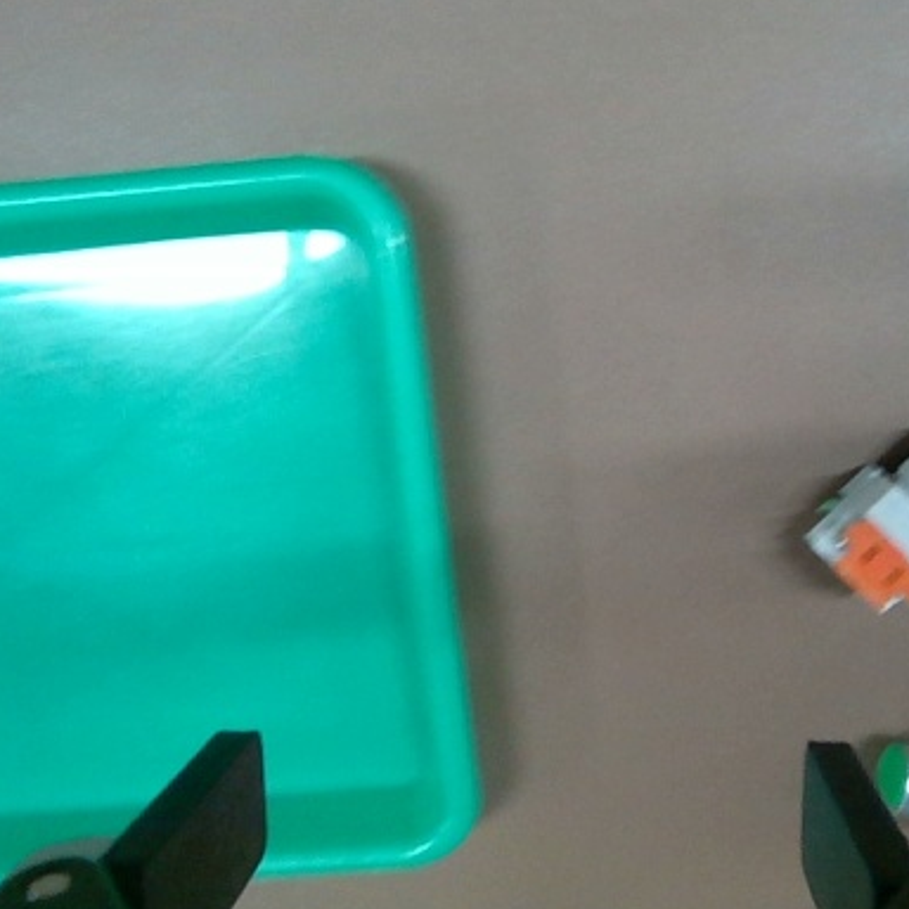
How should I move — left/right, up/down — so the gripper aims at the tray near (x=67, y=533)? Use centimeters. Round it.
left by 18 centimeters, up by 2 centimeters
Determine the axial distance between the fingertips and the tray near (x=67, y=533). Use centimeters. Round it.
17 centimeters
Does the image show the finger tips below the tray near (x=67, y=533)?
yes
